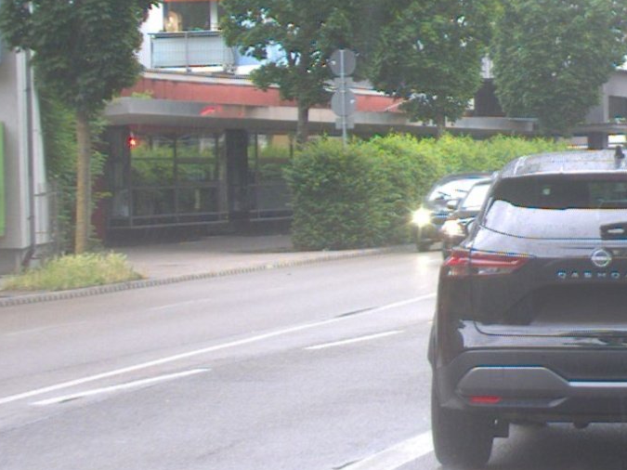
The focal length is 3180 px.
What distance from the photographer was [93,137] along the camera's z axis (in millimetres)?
57783

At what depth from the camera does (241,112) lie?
229ft

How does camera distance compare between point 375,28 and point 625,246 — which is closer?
point 625,246

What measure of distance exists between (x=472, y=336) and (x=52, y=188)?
38.6 metres

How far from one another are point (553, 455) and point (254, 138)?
57121 millimetres

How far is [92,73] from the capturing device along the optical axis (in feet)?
162

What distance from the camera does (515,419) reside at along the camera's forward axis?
48.9ft

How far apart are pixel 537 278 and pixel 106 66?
34767 millimetres

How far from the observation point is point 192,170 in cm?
7893

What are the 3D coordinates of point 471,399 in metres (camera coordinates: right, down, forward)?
(0.74, 0.77, 14.84)

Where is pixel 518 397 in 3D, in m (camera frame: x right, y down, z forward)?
(0.95, 0.75, 14.77)

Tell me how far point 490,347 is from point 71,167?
42629mm

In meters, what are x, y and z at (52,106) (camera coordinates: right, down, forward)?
(-4.35, -2.14, 53.35)

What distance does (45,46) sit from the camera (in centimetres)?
5260

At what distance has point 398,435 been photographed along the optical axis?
58.3ft

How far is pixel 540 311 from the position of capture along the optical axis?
14766 millimetres

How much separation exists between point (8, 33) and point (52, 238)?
11.4ft

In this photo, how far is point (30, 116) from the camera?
52.3 meters

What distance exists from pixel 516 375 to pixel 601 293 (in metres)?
0.55
